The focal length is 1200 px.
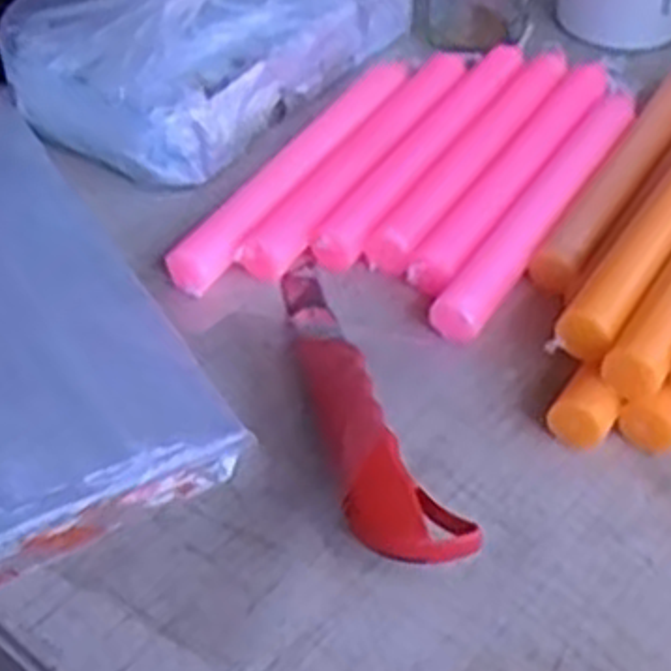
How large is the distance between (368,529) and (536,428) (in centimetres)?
9.8

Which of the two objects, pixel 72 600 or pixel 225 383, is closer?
pixel 72 600

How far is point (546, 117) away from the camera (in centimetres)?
62.1

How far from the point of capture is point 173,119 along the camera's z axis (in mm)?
566

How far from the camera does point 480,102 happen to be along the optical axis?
63.1cm

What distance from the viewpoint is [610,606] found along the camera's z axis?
0.426m

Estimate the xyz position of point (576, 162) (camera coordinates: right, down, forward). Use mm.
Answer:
(118, -85, 593)

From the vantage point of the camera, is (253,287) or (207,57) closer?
(253,287)

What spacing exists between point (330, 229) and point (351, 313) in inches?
1.79

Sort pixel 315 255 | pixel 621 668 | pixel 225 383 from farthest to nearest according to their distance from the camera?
pixel 315 255
pixel 225 383
pixel 621 668

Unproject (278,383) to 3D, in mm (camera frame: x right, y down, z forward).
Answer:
(-24, 20, 495)

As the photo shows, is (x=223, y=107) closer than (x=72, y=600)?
No

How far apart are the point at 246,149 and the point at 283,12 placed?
81 millimetres

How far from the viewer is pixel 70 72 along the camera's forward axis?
587 mm

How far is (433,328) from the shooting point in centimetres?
51.8

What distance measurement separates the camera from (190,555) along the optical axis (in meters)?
0.435

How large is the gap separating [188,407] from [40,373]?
63 millimetres

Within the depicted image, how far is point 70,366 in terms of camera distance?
19.17 inches

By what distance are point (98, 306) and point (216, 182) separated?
0.372 feet

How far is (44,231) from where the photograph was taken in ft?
1.810

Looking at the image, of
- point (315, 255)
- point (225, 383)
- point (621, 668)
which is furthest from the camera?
point (315, 255)

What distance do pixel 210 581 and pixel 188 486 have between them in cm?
4.2

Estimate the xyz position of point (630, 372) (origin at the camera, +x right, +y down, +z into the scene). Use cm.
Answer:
(11.3, 1.4, 46.6)
